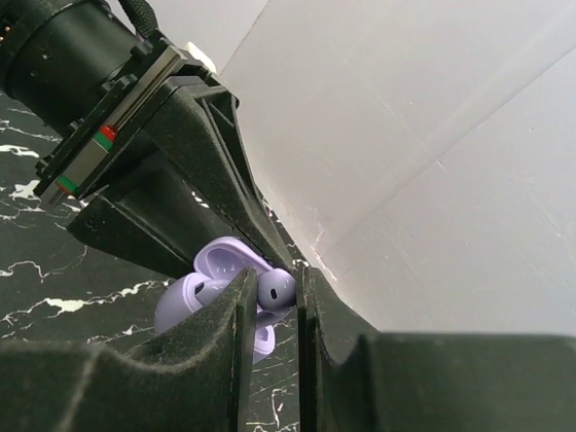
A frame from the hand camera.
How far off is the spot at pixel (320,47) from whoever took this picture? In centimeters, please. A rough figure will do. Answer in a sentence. Looking through the camera, the spot at pixel (320,47) is about 65 centimeters away.
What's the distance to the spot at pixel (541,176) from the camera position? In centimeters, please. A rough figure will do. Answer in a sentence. Relative to the camera, the spot at pixel (541,176) sits at a depth of 47 centimeters.
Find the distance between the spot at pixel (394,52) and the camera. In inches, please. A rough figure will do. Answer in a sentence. Along the camera's viewing axis, the spot at pixel (394,52) is 23 inches out.
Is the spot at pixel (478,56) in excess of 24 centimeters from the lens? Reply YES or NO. YES.
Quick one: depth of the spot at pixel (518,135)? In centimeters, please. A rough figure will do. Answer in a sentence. The spot at pixel (518,135) appears at a camera distance of 49 centimeters.
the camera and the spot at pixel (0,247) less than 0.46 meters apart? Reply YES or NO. YES.
